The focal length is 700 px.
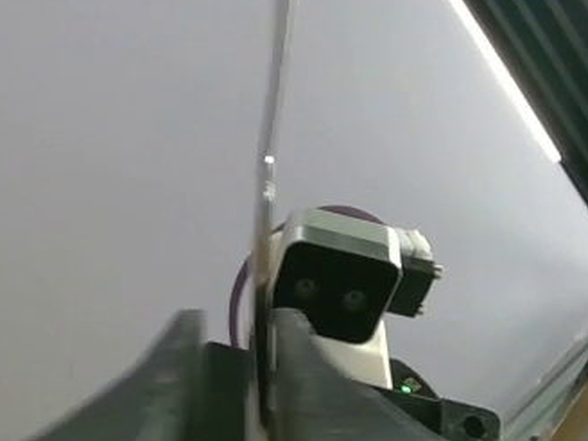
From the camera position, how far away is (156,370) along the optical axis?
103 mm

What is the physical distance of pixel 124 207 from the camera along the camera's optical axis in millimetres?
756

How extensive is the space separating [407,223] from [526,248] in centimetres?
17.0

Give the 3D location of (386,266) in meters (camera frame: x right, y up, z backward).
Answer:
(0.032, -0.016, -0.251)

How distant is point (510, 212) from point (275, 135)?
32.1 cm

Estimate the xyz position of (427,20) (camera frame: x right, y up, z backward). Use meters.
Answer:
(0.154, 0.232, -0.834)

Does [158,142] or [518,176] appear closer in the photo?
[158,142]

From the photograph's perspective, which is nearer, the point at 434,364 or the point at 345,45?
the point at 345,45

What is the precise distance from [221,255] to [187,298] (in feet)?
0.204

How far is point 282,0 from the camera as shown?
2.505ft

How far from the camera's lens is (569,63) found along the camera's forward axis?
2.361 m

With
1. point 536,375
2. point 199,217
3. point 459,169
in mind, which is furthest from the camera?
point 536,375

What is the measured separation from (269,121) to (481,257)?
32.3cm

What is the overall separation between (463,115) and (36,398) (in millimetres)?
592

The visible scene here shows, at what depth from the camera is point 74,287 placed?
2.447 ft

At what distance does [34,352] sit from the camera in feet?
2.421

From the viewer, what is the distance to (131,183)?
0.757 m

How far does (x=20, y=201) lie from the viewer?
0.720 m

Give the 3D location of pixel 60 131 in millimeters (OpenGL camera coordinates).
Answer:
(-248, 94, -727)

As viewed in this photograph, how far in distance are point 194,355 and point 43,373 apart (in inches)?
27.51

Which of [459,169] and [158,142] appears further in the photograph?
[459,169]

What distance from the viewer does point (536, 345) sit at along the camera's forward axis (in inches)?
36.52

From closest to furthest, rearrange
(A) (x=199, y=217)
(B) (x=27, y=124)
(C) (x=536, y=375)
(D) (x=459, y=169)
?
1. (B) (x=27, y=124)
2. (A) (x=199, y=217)
3. (D) (x=459, y=169)
4. (C) (x=536, y=375)
